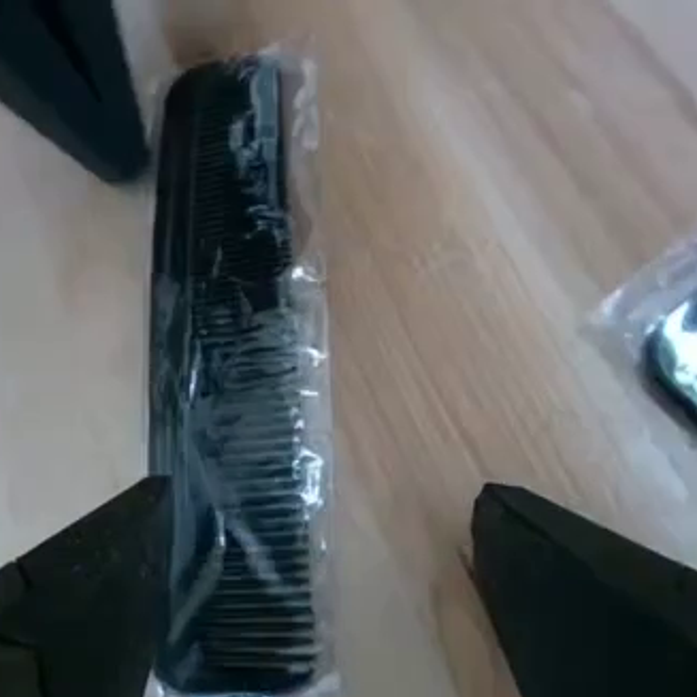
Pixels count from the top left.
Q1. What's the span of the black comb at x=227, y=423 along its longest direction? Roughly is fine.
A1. It's about 13cm long.

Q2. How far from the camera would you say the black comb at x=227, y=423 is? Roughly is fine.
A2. Depth: 13cm.

